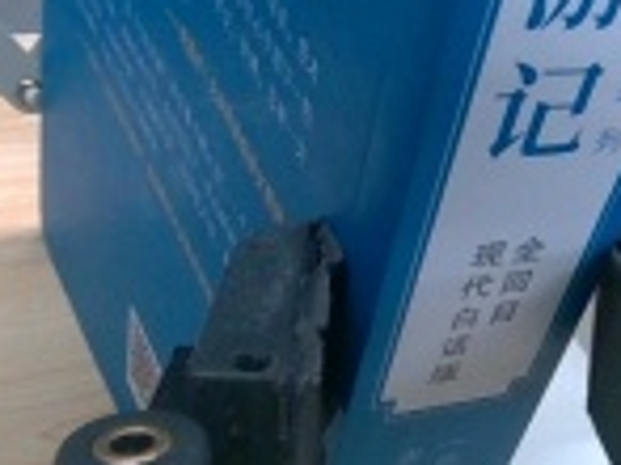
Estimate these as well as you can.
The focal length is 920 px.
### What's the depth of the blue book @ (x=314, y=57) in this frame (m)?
about 0.093 meters

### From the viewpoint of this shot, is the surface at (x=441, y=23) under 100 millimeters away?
yep

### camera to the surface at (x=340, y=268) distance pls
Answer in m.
about 0.093 meters

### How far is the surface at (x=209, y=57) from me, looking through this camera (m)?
about 0.133 meters

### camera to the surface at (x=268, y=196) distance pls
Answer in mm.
about 116 millimeters

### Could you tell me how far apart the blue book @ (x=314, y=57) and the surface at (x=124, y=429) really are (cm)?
about 4.2 centimeters

